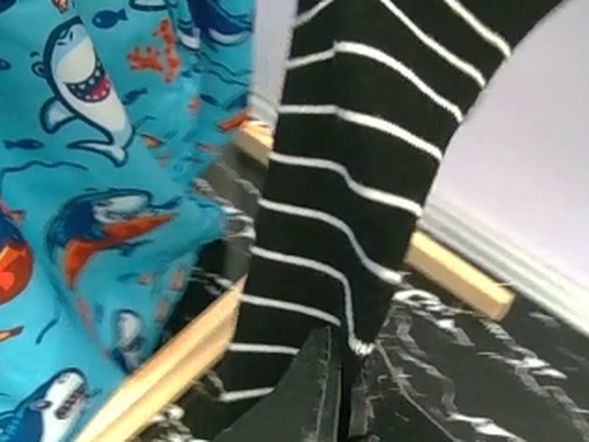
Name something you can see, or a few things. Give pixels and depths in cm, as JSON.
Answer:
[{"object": "black-and-white striped sock", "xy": [394, 30], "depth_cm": 14.4}]

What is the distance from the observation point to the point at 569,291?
57.4cm

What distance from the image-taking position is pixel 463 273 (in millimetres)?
542

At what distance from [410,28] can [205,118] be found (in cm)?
30.6

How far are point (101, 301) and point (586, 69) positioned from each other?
36.4 cm

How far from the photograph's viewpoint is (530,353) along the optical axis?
52.3 cm

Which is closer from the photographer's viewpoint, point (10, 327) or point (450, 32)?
point (450, 32)

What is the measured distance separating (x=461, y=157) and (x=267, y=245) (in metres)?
0.51

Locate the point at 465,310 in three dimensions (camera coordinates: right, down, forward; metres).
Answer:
(0.130, 0.068, 0.543)

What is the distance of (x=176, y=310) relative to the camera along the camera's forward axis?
0.53m

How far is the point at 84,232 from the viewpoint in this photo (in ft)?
1.32

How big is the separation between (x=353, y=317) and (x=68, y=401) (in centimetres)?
27.0

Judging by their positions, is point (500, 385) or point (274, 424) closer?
point (274, 424)

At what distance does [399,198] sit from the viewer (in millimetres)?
140

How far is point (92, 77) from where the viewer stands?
0.992ft

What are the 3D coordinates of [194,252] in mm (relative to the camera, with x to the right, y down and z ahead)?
(-73, 24, 547)

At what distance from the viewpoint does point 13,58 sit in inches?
11.20
